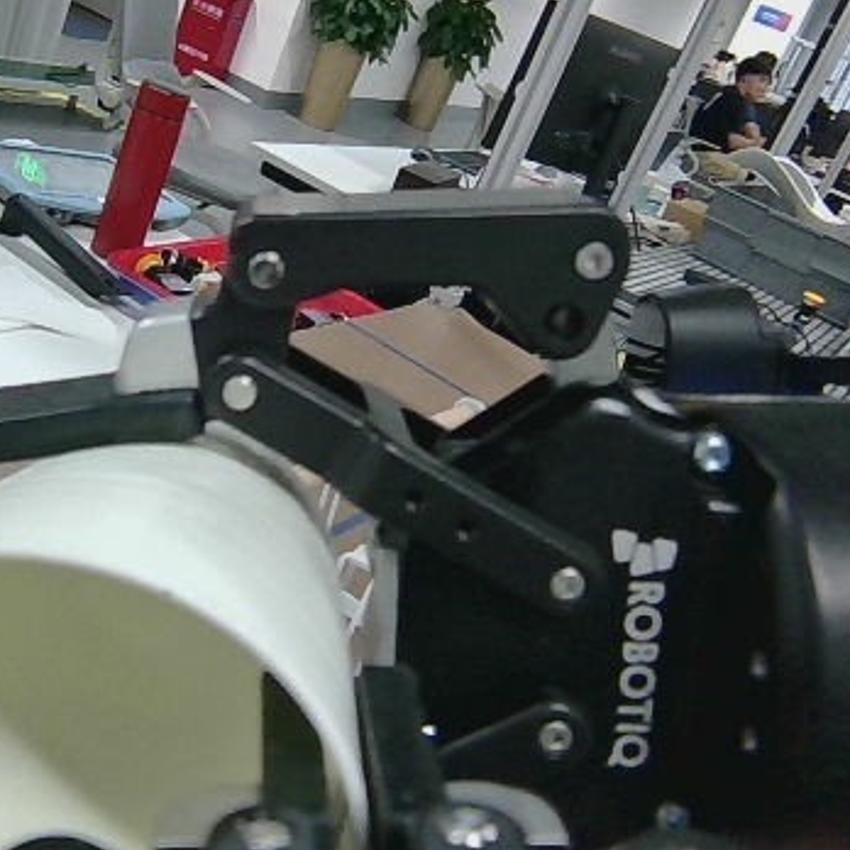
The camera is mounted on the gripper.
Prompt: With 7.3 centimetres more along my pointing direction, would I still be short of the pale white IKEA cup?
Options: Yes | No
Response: No

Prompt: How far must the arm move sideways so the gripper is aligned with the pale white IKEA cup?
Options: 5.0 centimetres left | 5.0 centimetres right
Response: 5.0 centimetres left

